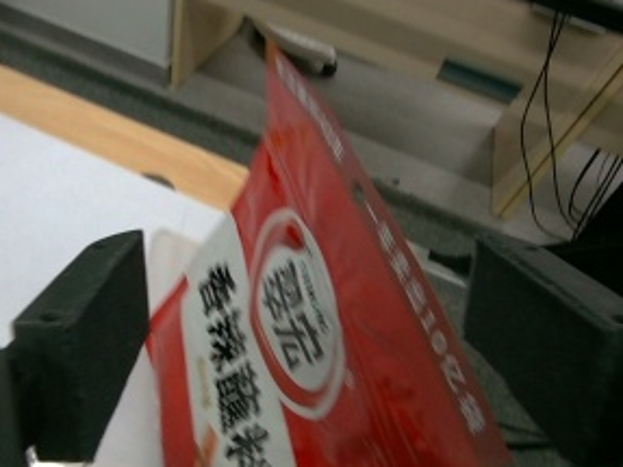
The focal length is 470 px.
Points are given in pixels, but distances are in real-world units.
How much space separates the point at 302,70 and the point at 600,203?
1088mm

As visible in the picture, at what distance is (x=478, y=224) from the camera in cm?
147.3

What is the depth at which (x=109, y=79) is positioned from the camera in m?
1.501

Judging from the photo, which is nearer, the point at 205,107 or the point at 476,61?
the point at 476,61

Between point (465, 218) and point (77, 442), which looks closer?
point (77, 442)

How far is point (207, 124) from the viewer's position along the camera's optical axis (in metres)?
1.475

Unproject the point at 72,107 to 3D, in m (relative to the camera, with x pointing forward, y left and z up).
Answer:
(0.480, 0.256, 0.135)

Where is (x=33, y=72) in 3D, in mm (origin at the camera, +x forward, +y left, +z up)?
(1424, 894, 518)

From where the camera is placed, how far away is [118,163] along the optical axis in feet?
1.452

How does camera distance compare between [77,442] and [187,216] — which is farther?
[187,216]

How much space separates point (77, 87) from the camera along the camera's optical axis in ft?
4.673

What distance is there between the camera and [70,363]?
0.208 feet

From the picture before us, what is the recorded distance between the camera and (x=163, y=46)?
1.463 metres

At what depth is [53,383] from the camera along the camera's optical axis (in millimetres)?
64

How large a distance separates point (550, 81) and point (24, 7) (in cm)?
162.8

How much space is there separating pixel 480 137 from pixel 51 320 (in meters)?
1.905

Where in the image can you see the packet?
[315,329]

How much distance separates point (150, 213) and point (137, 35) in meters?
1.305
